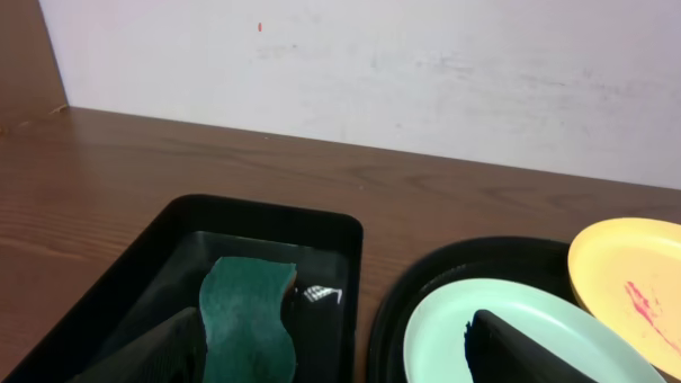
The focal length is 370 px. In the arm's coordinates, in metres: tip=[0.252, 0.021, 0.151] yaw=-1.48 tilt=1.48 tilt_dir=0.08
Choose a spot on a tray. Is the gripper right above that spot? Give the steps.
Tray: pixel (207, 226)
Where the gripper would land: below the image
Offset right in the image: about -0.117 m
Offset up in the image: about 0.245 m
Image right, in the arm's axes = (cos(yaw), sin(yaw)) = (cos(-1.48), sin(-1.48)) = (0.091, -0.996)
Image up, in the arm's axes = (-sin(yaw), cos(yaw)) = (0.996, 0.091)
Move = offset right * image right + offset up * image up = -0.117 * (0.091, -0.996) + 0.245 * (0.996, 0.091) = (0.233, 0.139) m
Target = tip + move = (0.252, 0.021) + (0.233, 0.139) = (0.485, 0.160) m
Distance to move = sqrt(0.233^2 + 0.139^2) = 0.271 m
Lined up (within 0.02 m)? 0.271 >= 0.02, so no
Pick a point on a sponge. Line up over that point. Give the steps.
Sponge: pixel (250, 365)
Where the gripper would land: below the image
Offset right in the image: about -0.039 m
Offset up in the image: about 0.077 m
Image right, in the arm's axes = (cos(yaw), sin(yaw)) = (cos(-1.48), sin(-1.48)) = (0.091, -0.996)
Image up, in the arm's axes = (-sin(yaw), cos(yaw)) = (0.996, 0.091)
Move = offset right * image right + offset up * image up = -0.039 * (0.091, -0.996) + 0.077 * (0.996, 0.091) = (0.073, 0.046) m
Target = tip + move = (0.252, 0.021) + (0.073, 0.046) = (0.325, 0.067) m
Distance to move = sqrt(0.073^2 + 0.046^2) = 0.086 m
Already lined up (within 0.02 m)? 0.086 >= 0.02, so no
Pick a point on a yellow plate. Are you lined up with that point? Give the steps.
Yellow plate: pixel (630, 252)
Where the gripper would land: below the image
Offset right in the image: about 0.315 m
Offset up in the image: about 0.222 m
Image right, in the arm's axes = (cos(yaw), sin(yaw)) = (cos(-1.48), sin(-1.48)) = (0.091, -0.996)
Image up, in the arm's axes = (-sin(yaw), cos(yaw)) = (0.996, 0.091)
Move = offset right * image right + offset up * image up = 0.315 * (0.091, -0.996) + 0.222 * (0.996, 0.091) = (0.250, -0.294) m
Target = tip + move = (0.252, 0.021) + (0.250, -0.294) = (0.502, -0.273) m
Distance to move = sqrt(0.250^2 + (-0.294)^2) = 0.386 m
Lined up (within 0.02 m)? 0.386 >= 0.02, so no
